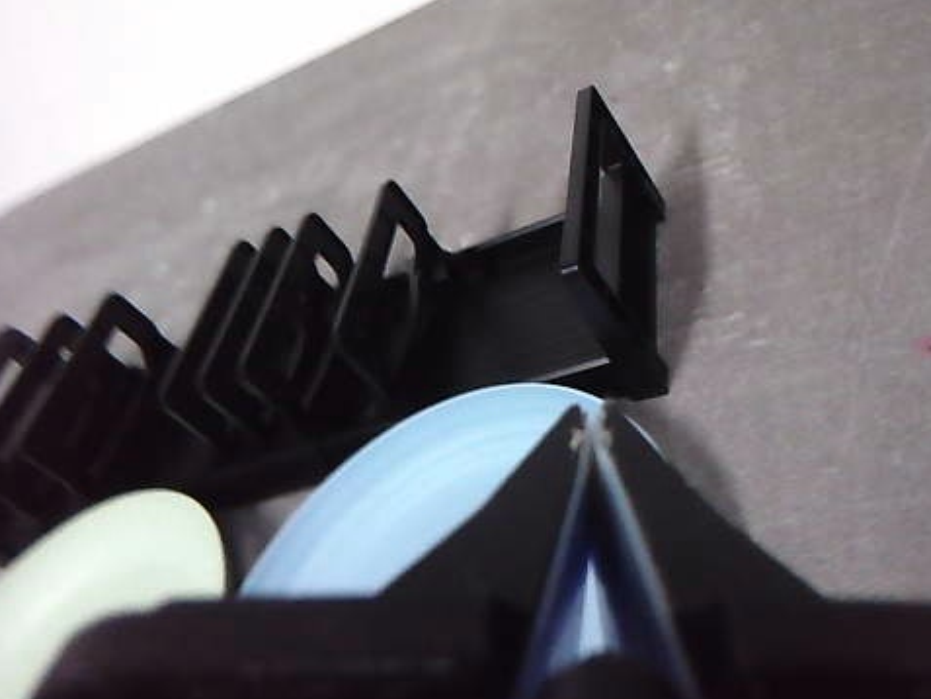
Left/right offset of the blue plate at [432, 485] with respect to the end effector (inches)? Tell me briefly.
Roughly 2.7 in to the left for the blue plate at [432, 485].
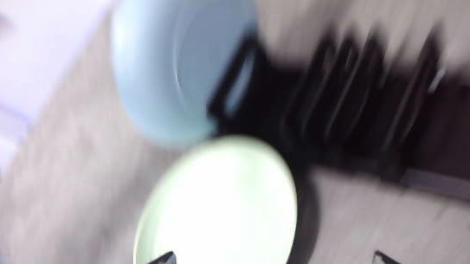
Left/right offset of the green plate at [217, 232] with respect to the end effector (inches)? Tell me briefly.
Roughly 2.4 in to the left for the green plate at [217, 232].
